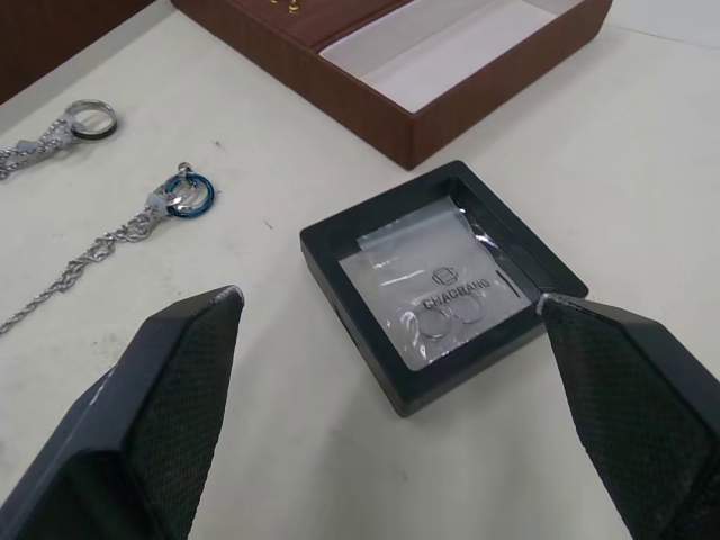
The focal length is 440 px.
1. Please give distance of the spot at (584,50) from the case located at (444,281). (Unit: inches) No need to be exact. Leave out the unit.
7
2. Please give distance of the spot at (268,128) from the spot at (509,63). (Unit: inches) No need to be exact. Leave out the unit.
4
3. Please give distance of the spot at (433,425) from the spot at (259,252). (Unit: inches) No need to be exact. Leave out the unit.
3
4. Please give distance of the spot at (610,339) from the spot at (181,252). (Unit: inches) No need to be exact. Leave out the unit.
6
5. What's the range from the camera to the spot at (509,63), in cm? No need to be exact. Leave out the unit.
19
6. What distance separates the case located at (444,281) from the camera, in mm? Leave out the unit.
152
